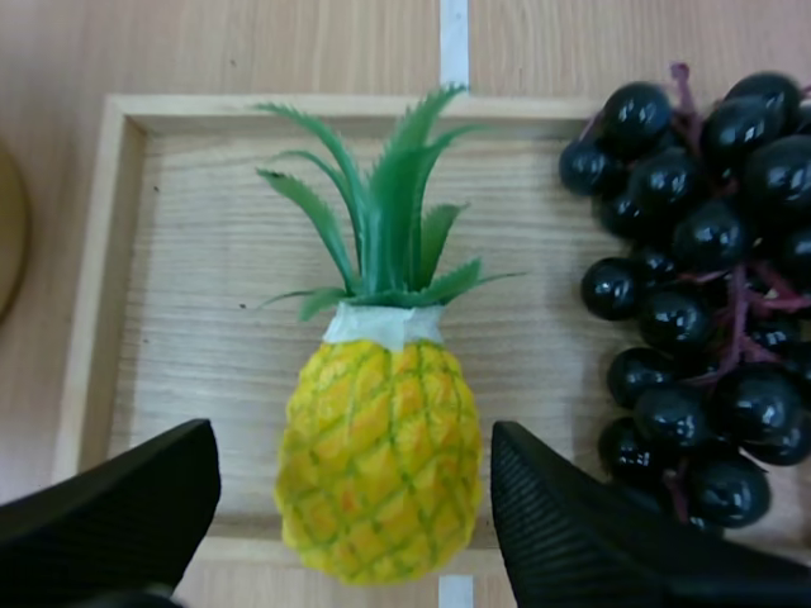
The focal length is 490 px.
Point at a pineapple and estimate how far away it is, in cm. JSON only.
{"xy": [378, 494], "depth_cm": 11.2}
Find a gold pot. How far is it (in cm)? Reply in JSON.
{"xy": [13, 195], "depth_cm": 18.6}
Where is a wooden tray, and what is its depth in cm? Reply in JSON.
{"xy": [193, 243], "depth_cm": 18.5}
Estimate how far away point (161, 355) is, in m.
0.178
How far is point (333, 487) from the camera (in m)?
0.114
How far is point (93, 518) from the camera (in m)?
0.072
